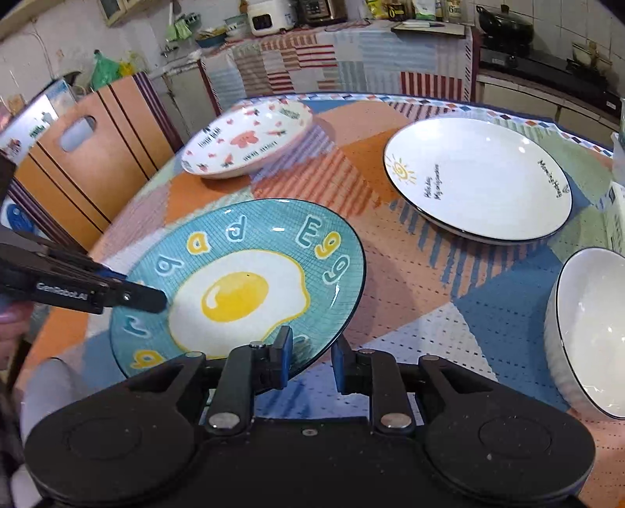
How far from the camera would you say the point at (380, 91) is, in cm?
It's about 101.6 centimeters away.
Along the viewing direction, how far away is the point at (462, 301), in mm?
Roughly 202 millimeters.
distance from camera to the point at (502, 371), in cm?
About 16.3 centimeters from the camera.
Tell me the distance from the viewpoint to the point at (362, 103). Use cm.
Maybe 41.9 centimeters.
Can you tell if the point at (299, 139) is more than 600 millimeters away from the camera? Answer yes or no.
No
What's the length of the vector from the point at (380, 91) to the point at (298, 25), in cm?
roughly 63.2 centimeters
